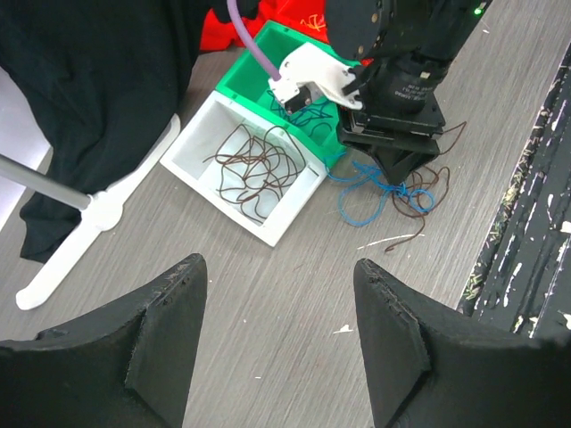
The surface at (404, 281) vs the surface at (106, 400): is the first one nearer the camera?
(a) Yes
(b) No
Answer:
b
Is the surface at (191, 274) or is the surface at (351, 105) the farther one from the camera?
(a) the surface at (191, 274)
(b) the surface at (351, 105)
Answer:
b
What's the camera depth reading for the surface at (135, 96)?
(a) 558 millimetres
(b) 273 millimetres
Answer:
a
Give me the range from the camera to the surface at (468, 69).
(a) 823 millimetres
(b) 494 millimetres
(c) 296 millimetres
(d) 1373 millimetres
Answer:
b
what is distance of the surface at (421, 319) to the camera
(a) 174 millimetres
(b) 364 millimetres
(c) 83 millimetres
(d) 40 millimetres
Answer:
c
How far do you reckon the surface at (404, 281) is from the surface at (468, 69)?
(a) 502 millimetres
(b) 285 millimetres
Answer:
b
Give the 3D distance separating the surface at (421, 319) and the surface at (135, 96).
(a) 156 millimetres
(b) 569 millimetres
(c) 240 millimetres
(d) 370 millimetres
Answer:
b
